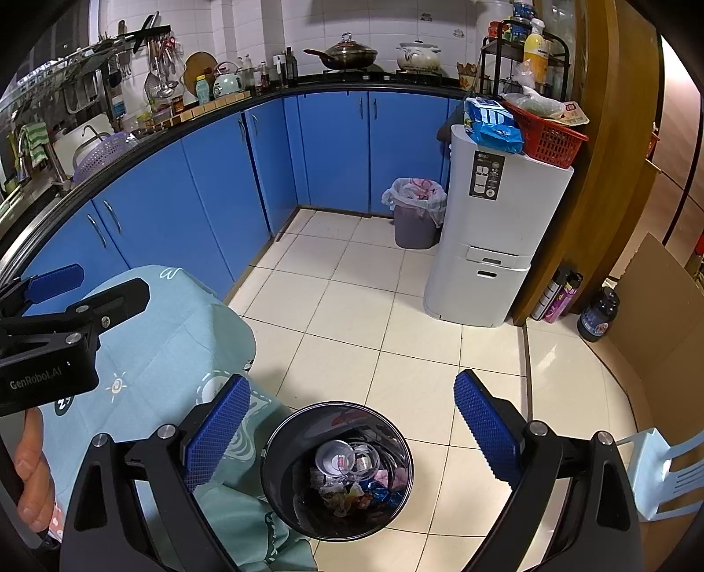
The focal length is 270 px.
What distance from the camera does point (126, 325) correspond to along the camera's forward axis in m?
0.328

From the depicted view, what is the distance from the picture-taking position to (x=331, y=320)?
1070mm

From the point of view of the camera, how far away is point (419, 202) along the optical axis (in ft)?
3.727

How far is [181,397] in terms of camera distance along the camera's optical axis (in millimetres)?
253

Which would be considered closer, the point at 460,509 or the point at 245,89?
the point at 460,509

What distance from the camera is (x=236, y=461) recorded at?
0.302 metres

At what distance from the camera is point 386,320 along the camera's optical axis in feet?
3.491

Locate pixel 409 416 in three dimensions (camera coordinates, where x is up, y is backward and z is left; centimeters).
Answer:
(-37.8, -80.4, -18.7)

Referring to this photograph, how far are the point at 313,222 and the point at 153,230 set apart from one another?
993mm

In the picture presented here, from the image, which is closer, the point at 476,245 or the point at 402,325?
the point at 476,245

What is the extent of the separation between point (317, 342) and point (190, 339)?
0.715m

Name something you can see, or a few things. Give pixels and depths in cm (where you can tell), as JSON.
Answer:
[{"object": "black round trash bin", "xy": [282, 493], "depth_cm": 35.7}, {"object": "teal cloth", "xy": [176, 343], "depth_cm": 30.3}, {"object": "pale plastic chair", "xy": [660, 475]}]

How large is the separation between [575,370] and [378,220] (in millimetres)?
1295

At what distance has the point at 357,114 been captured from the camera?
1.089m

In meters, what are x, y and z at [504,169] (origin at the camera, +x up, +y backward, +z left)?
(0.325, -0.544, -0.386)

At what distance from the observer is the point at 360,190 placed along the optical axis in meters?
1.429

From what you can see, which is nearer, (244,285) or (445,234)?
(445,234)

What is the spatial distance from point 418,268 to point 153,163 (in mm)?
1169
